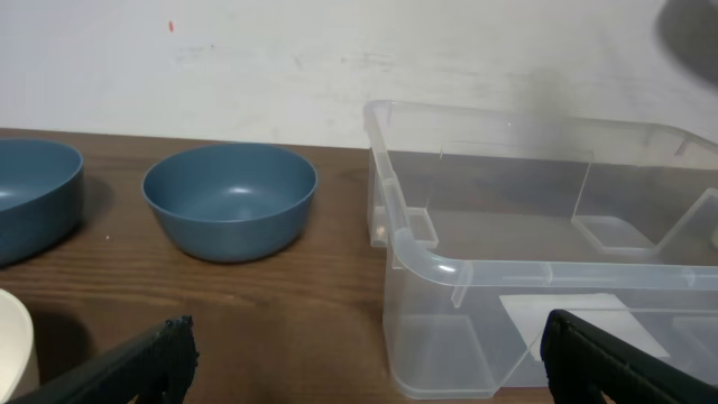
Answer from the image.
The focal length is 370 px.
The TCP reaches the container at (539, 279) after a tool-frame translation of 9 cm to the right, 4 cm down and 7 cm forward.
